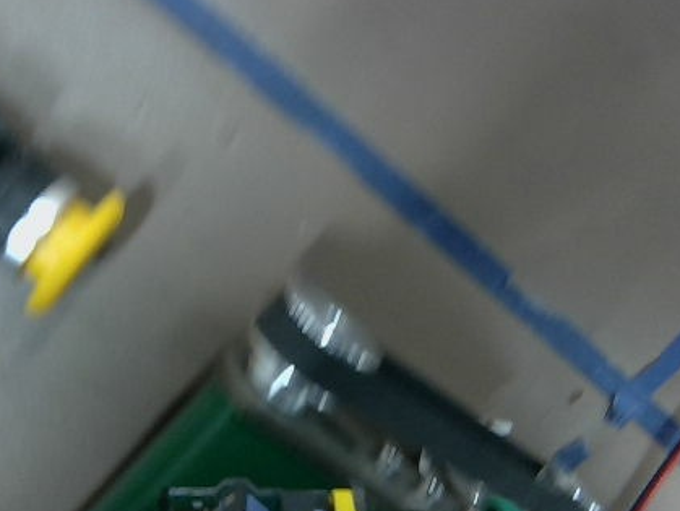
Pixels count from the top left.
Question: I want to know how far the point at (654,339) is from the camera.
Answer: 25.0 cm

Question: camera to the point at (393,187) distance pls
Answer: 22.3 cm

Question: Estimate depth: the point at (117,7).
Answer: 19.8 cm

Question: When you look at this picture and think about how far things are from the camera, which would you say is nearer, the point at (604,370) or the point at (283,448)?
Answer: The point at (283,448)

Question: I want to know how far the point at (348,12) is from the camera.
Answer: 20.7 cm

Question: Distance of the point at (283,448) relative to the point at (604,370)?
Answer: 13.1 cm

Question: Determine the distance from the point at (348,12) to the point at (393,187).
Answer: 5.1 cm

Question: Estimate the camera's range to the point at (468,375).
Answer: 24.5 cm

